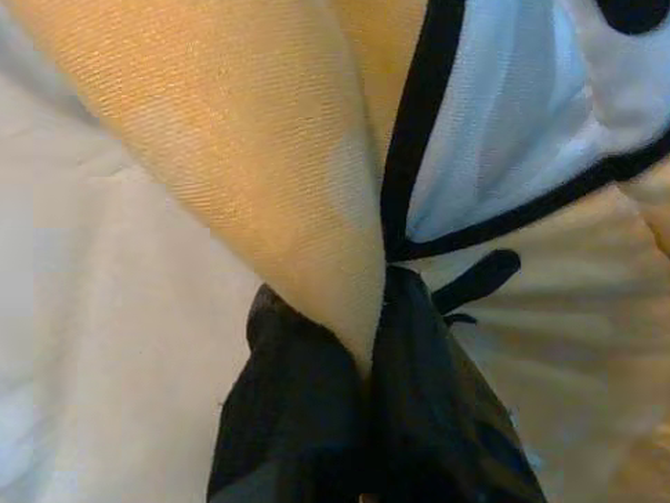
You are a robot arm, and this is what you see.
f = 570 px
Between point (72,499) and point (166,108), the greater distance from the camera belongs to point (72,499).
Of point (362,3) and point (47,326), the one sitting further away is point (47,326).
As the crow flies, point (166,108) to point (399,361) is 0.036m.
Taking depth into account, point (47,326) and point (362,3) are 0.114m apart.
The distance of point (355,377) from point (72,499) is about 0.119m.
